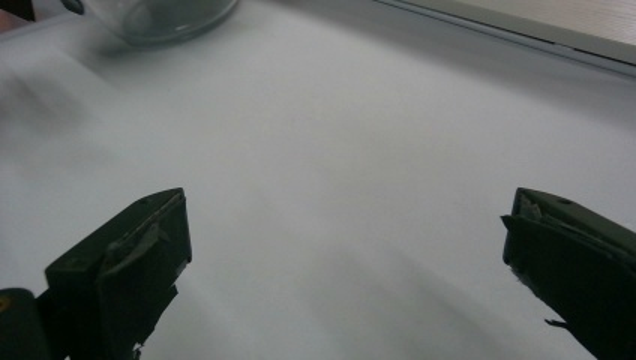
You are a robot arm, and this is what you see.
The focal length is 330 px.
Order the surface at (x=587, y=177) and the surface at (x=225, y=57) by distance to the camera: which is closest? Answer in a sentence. The surface at (x=587, y=177) is nearer the lens.
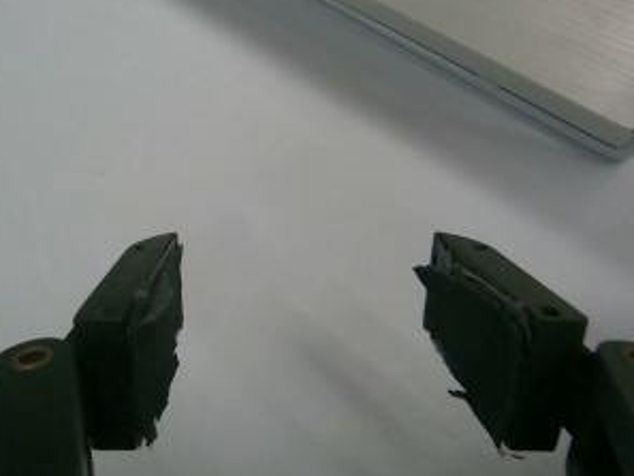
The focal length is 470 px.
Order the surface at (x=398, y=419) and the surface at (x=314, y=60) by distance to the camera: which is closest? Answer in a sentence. The surface at (x=398, y=419) is nearer the lens.
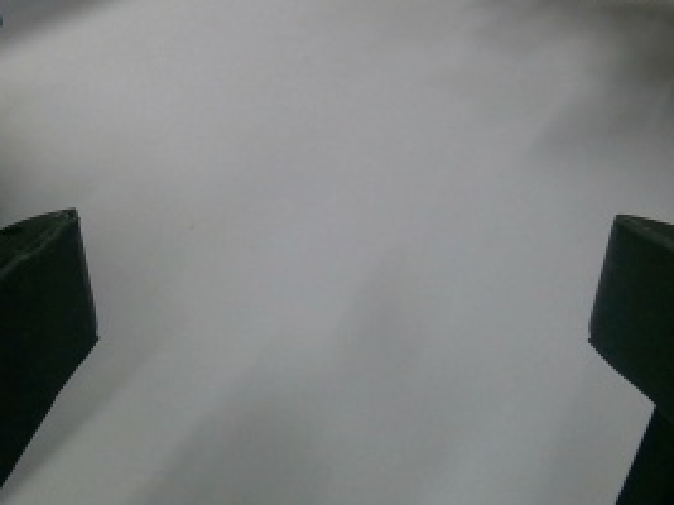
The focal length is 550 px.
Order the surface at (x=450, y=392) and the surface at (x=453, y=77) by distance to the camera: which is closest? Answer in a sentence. The surface at (x=450, y=392) is nearer the lens.
